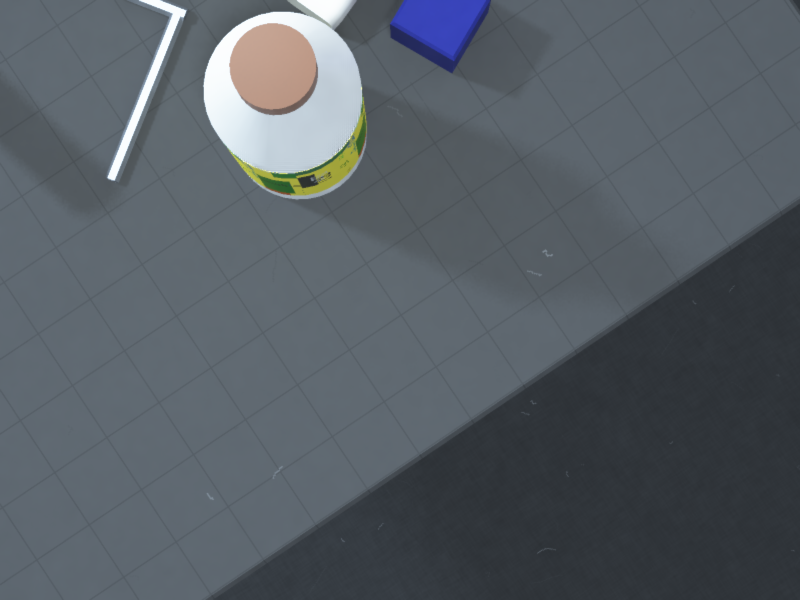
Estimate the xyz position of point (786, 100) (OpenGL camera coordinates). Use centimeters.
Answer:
(16.9, 8.7, -73.2)

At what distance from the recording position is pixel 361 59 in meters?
0.73

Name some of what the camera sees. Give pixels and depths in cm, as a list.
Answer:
- hex key (149, 82): 72.7 cm

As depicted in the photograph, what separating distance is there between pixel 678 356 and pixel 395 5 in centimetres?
77.6

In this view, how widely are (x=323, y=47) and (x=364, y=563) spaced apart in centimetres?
89.3

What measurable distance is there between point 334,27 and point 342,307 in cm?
12.1

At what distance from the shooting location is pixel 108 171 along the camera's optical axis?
28.62 inches

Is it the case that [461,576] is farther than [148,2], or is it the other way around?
[461,576]

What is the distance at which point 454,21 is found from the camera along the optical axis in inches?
27.64

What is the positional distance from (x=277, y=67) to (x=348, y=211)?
0.524ft

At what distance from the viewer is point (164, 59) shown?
728 millimetres

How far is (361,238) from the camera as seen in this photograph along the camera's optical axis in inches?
28.71

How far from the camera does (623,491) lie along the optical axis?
1.44 metres

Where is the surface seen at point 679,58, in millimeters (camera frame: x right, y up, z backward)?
(122, 105, -733)

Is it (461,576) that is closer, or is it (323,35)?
(323,35)

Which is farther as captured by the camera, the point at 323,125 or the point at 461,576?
the point at 461,576

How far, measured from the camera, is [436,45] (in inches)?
27.63

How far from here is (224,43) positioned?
2.034ft
